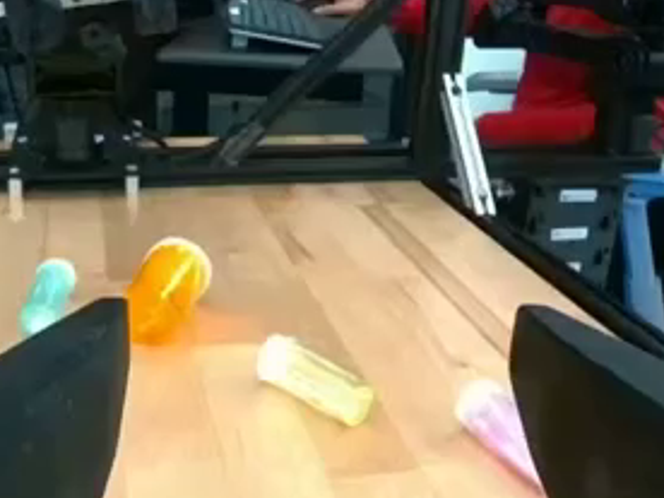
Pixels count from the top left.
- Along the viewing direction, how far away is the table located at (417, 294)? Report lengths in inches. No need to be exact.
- approximately 23 in
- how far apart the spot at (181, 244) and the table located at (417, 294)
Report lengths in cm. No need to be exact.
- approximately 18 cm
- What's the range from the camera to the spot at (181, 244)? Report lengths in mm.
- approximately 521 mm
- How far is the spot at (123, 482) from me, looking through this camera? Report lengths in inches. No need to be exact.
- approximately 14 in
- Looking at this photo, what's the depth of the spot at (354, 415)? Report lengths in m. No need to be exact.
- approximately 0.43 m
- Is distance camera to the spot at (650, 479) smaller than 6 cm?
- no
